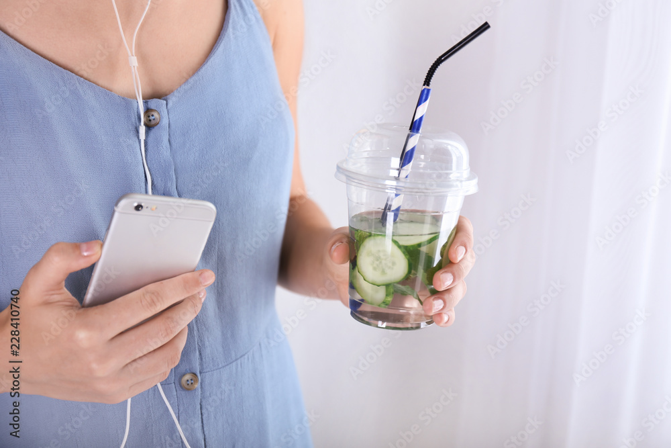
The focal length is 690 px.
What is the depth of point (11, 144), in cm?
45.5
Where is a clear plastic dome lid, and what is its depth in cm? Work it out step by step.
Position in the image: (424, 168)
Edges: (338, 162), (476, 175)
Size in the image = √((476 − 338)² + (175 − 162)²) = 139 px
Real size ≈ 9.8 cm
Distance = focal length × real size / size in the image = 690 × 9.8 / 139 = 48.6 cm
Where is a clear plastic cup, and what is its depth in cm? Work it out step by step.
Position in the image: (414, 229)
Edges: (386, 328), (406, 126)
Size in the image = √((406 − 386)² + (328 − 126)²) = 203 px
Real size ≈ 14.0 cm
Distance = focal length × real size / size in the image = 690 × 14.0 / 203 = 47.6 cm
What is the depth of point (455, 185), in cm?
47.3
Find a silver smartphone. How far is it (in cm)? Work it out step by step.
Position in the image: (148, 243)
Edges: (82, 303), (206, 201)
Size in the image = √((206 − 82)² + (303 − 201)²) = 161 px
Real size ≈ 10.2 cm
Distance = focal length × real size / size in the image = 690 × 10.2 / 161 = 43.7 cm
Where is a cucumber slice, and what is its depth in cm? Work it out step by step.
Position in the image: (382, 261)
Edges: (359, 250), (407, 274)
Size in the image = √((407 − 359)² + (274 − 250)²) = 54 px
Real size ≈ 3.7 cm
Distance = focal length × real size / size in the image = 690 × 3.7 / 54 = 47.3 cm
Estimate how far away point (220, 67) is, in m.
0.516
